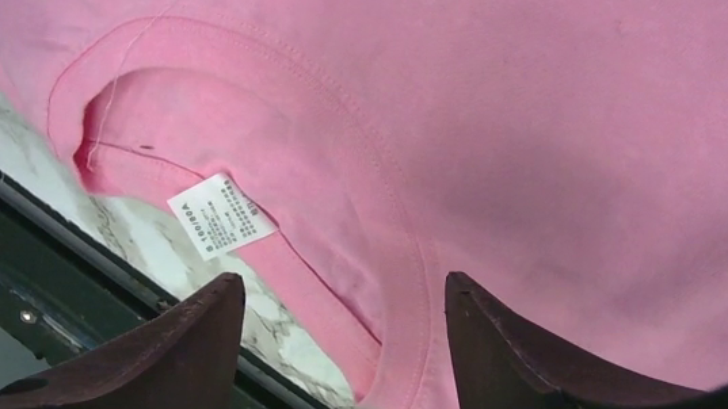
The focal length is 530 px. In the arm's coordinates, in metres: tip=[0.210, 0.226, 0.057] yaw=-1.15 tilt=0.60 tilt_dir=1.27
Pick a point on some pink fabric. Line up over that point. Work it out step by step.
Pink fabric: at (525, 88)
Where the gripper would land: (399, 223)
Error right in the image ~ 0.036 m
Error up in the image ~ 0.049 m
Image right, in the arm's axes = (cos(yaw), sin(yaw)) = (cos(-1.15), sin(-1.15)) = (0.408, -0.913)
Image up, in the arm's axes = (-sin(yaw), cos(yaw)) = (0.913, 0.408)
Move = error right * image right + error up * image up = 0.036 * (0.408, -0.913) + 0.049 * (0.913, 0.408) = (0.059, -0.013) m
Goal = tip + move = (0.210, 0.226) + (0.059, -0.013) = (0.269, 0.213) m
Distance to move = sqrt(0.059**2 + (-0.013)**2) = 0.060 m
Lined up to begin with (within 0.02 m)? 0.060 >= 0.02, so no
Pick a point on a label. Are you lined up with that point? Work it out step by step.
Label: at (220, 218)
Where the gripper would land: (399, 223)
Error right in the image ~ -0.079 m
Error up in the image ~ -0.016 m
Image right, in the arm's axes = (cos(yaw), sin(yaw)) = (cos(-1.15), sin(-1.15)) = (0.408, -0.913)
Image up, in the arm's axes = (-sin(yaw), cos(yaw)) = (0.913, 0.408)
Move = error right * image right + error up * image up = -0.079 * (0.408, -0.913) + (-0.016) * (0.913, 0.408) = (-0.047, 0.066) m
Goal = tip + move = (0.210, 0.226) + (-0.047, 0.066) = (0.163, 0.292) m
Distance to move = sqrt((-0.047)**2 + 0.066**2) = 0.081 m
Lined up (within 0.02 m)? 0.081 >= 0.02, so no
